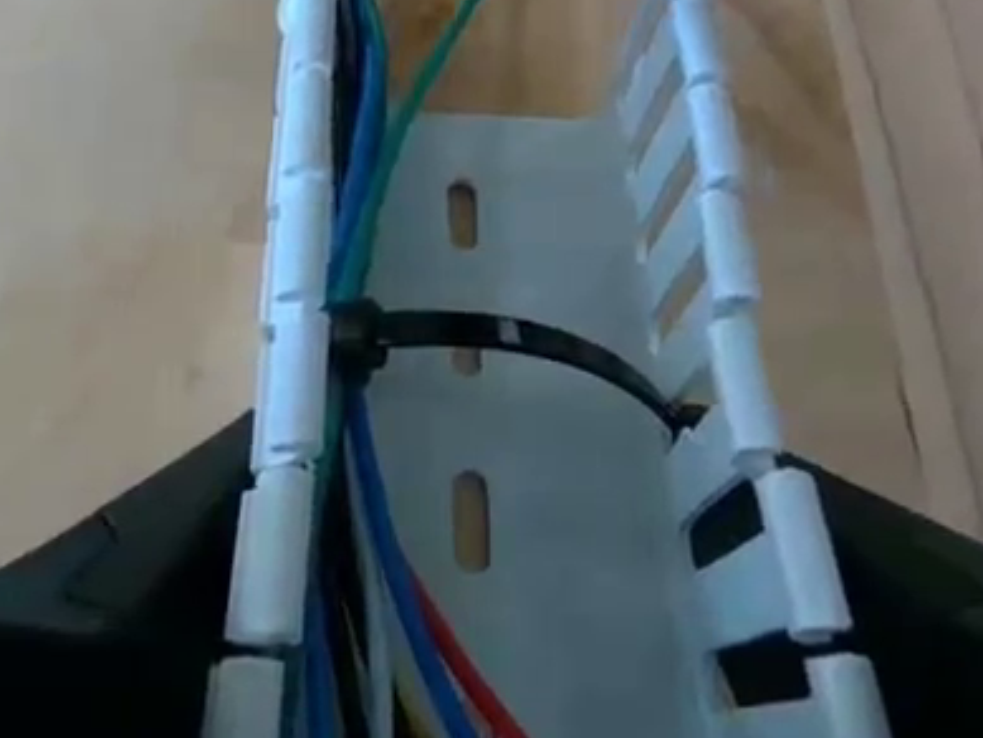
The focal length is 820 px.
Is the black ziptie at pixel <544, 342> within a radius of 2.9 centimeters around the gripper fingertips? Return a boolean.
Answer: true
